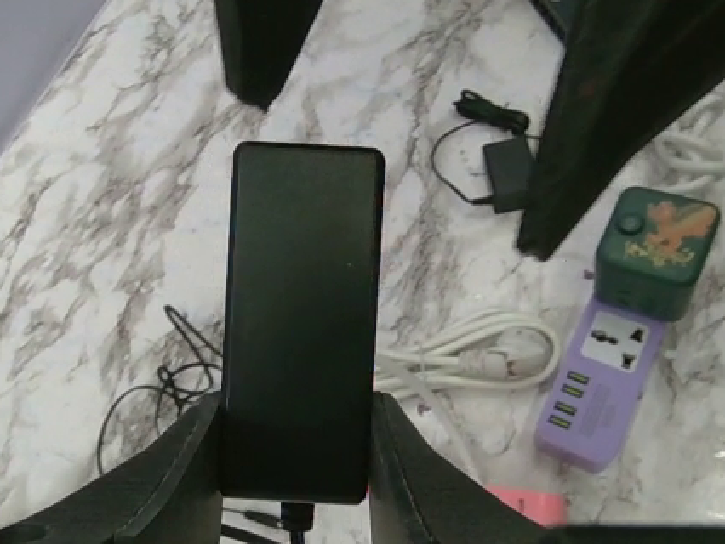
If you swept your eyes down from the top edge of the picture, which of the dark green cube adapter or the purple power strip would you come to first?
The dark green cube adapter

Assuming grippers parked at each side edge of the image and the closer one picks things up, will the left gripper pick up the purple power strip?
No

